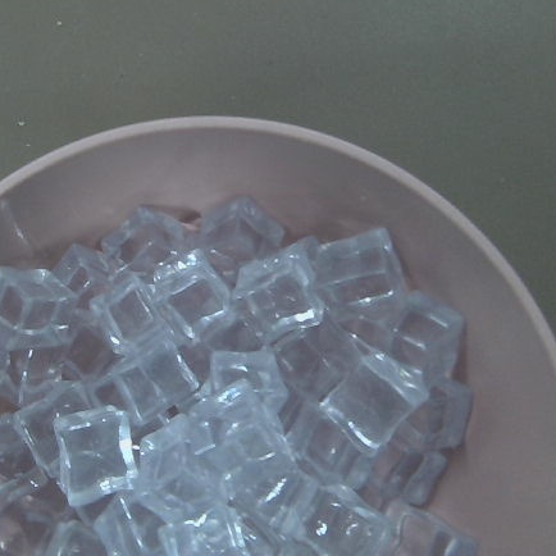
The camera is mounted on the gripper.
Confirm or deny: the ice near (x=96, y=459) is wider than 5 centimeters. Reply YES or NO. Answer: NO
What depth would a depth sensor at the camera report for the ice near (x=96, y=459)? Answer: 18.7 centimeters
